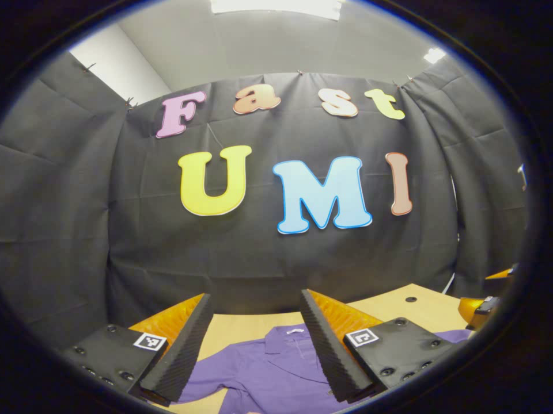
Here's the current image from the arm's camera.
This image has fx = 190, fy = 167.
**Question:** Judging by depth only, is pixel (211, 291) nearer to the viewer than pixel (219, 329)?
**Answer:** No

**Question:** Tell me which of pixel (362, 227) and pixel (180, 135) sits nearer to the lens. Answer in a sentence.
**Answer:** In the comparison between pixel (362, 227) and pixel (180, 135), the closer to the camera is pixel (362, 227).

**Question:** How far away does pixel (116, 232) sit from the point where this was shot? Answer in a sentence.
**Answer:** The distance from the camera to pixel (116, 232) is 73.0 cm.

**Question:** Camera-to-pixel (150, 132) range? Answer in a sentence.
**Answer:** The camera's distance to pixel (150, 132) comes out to 85.4 cm.

